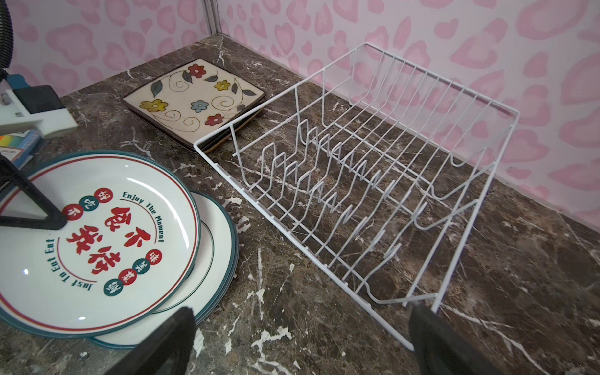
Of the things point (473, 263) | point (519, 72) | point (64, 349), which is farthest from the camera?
point (519, 72)

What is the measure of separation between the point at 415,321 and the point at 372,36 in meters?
0.556

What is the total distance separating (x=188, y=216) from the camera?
30.3 cm

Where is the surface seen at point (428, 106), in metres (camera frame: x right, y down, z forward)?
(0.290, -0.170, 0.499)

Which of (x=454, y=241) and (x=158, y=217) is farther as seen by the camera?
(x=454, y=241)

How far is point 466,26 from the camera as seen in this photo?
15.42 inches

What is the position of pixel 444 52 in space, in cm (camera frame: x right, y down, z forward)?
(28.1, -24.5, 43.1)

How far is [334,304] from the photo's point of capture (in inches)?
12.09

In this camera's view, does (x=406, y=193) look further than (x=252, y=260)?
Yes

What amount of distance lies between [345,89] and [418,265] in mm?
445

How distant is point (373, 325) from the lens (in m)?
0.296

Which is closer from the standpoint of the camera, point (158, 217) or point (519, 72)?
point (158, 217)

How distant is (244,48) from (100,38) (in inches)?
13.93

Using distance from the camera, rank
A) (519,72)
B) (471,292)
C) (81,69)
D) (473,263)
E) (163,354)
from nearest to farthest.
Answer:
(163,354) → (471,292) → (473,263) → (519,72) → (81,69)

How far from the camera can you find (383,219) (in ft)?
1.276

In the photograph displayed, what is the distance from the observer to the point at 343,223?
376 millimetres

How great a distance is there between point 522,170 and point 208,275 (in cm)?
62.7

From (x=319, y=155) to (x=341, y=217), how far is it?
0.148m

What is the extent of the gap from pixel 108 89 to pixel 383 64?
0.647 m

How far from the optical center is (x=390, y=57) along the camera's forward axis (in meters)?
0.492

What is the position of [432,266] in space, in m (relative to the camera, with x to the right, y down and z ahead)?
(0.212, 0.118, 0.348)

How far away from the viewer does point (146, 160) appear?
29.8 centimetres

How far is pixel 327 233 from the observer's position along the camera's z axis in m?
0.366
